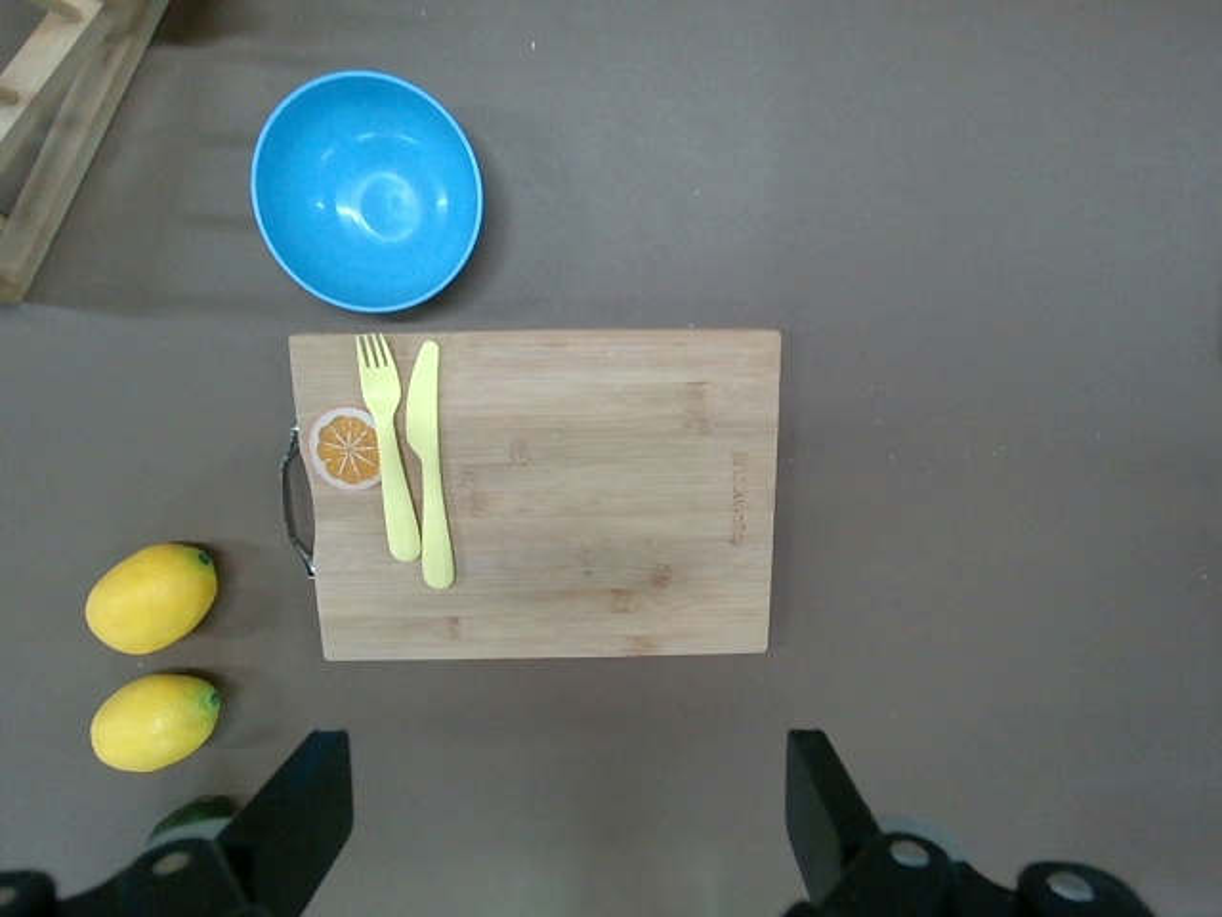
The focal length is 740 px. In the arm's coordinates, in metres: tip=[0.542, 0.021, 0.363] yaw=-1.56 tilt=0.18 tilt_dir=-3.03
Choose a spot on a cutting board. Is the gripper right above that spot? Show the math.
Cutting board: pixel (608, 457)
Where the gripper would land: (591, 422)
Gap right in the picture ≈ 0.010 m
Gap up in the picture ≈ -0.025 m
Picture right, in the arm's axes = (cos(yaw), sin(yaw)) = (cos(-1.56), sin(-1.56)) = (0.011, -1.000)
Picture up, in the arm's axes = (-sin(yaw), cos(yaw)) = (1.000, 0.011)
Move = gap right × picture right + gap up × picture up = 0.010 × (0.011, -1.000) + (-0.025) × (1.000, 0.011) = (-0.025, -0.010) m
New position = tip + move = (0.542, 0.021) + (-0.025, -0.010) = (0.517, 0.011) m
Distance to move = √((-0.025)² + (-0.010)²) = 0.027 m
Lined up (within 0.02 m)? 0.027 ≥ 0.02, so no
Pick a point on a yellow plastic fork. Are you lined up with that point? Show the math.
Yellow plastic fork: pixel (379, 373)
Where the gripper would land: (591, 422)
Gap right in the picture ≈ -0.140 m
Gap up in the picture ≈ 0.039 m
Picture right, in the arm's axes = (cos(yaw), sin(yaw)) = (cos(-1.56), sin(-1.56)) = (0.011, -1.000)
Picture up, in the arm's axes = (-sin(yaw), cos(yaw)) = (1.000, 0.011)
Move = gap right × picture right + gap up × picture up = -0.140 × (0.011, -1.000) + 0.039 × (1.000, 0.011) = (0.037, 0.140) m
New position = tip + move = (0.542, 0.021) + (0.037, 0.140) = (0.579, 0.161) m
Distance to move = √(0.037² + 0.140²) = 0.145 m
Lined up (within 0.02 m)? 0.145 ≥ 0.02, so no
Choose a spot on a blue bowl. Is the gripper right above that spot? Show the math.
Blue bowl: pixel (367, 190)
Where the gripper would land: (591, 422)
Gap right in the picture ≈ -0.137 m
Gap up in the picture ≈ 0.153 m
Picture right, in the arm's axes = (cos(yaw), sin(yaw)) = (cos(-1.56), sin(-1.56)) = (0.011, -1.000)
Picture up, in the arm's axes = (-sin(yaw), cos(yaw)) = (1.000, 0.011)
Move = gap right × picture right + gap up × picture up = -0.137 × (0.011, -1.000) + 0.153 × (1.000, 0.011) = (0.151, 0.139) m
New position = tip + move = (0.542, 0.021) + (0.151, 0.139) = (0.693, 0.160) m
Distance to move = √(0.151² + 0.139²) = 0.205 m
Lined up (within 0.02 m)? 0.205 ≥ 0.02, so no
